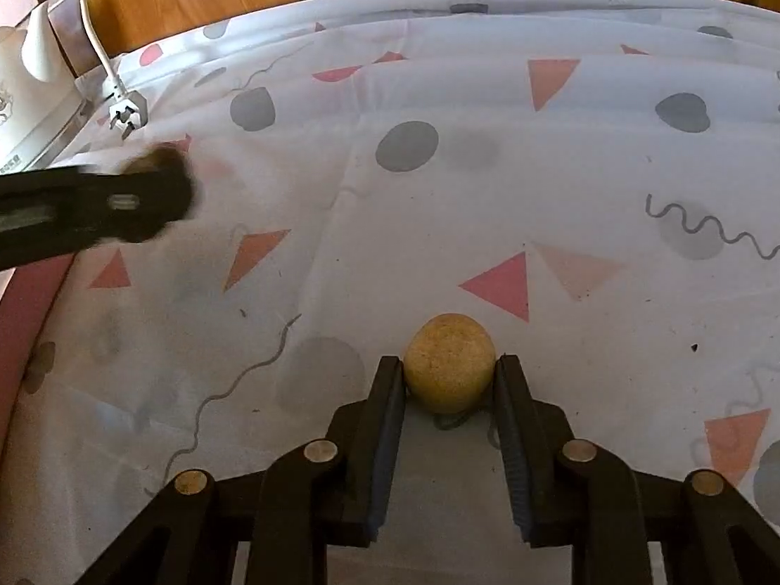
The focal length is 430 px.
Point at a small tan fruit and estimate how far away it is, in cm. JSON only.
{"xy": [449, 370], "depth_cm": 10.9}
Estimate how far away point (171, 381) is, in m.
0.129
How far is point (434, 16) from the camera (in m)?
0.296
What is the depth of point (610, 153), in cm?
17.8
